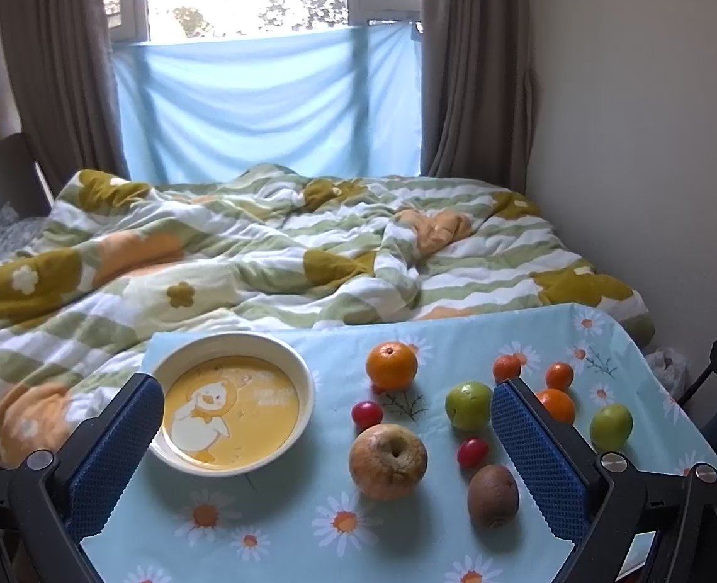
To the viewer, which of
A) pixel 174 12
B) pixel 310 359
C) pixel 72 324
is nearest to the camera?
pixel 310 359

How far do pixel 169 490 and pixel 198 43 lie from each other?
157.5 cm

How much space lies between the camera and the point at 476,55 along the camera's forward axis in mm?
1244

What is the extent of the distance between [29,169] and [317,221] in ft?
4.214

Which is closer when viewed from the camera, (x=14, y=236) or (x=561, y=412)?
(x=561, y=412)

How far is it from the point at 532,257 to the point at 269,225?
764mm

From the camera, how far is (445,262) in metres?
1.019

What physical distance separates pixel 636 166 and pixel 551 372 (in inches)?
32.15

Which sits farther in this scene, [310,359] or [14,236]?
[14,236]

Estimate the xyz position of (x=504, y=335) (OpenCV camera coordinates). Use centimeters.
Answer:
(20.7, 6.3, 52.0)

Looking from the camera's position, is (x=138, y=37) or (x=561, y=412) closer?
(x=561, y=412)

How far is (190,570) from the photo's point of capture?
0.260m

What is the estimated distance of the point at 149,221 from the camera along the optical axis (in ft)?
3.013

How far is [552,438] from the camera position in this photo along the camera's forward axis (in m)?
0.083

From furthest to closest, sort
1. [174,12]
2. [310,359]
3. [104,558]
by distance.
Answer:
[174,12], [310,359], [104,558]

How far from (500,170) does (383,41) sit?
2.437 feet

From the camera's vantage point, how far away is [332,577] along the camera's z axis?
27.0cm

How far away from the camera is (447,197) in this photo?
4.288 feet

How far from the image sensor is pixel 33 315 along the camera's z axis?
27.57 inches

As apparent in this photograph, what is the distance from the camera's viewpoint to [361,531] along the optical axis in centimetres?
30.9

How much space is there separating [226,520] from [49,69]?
163.2 centimetres

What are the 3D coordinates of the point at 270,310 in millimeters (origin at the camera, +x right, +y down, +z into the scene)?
(-186, 40, 815)

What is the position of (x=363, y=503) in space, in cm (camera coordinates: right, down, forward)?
(0.8, 20.4, 33.3)
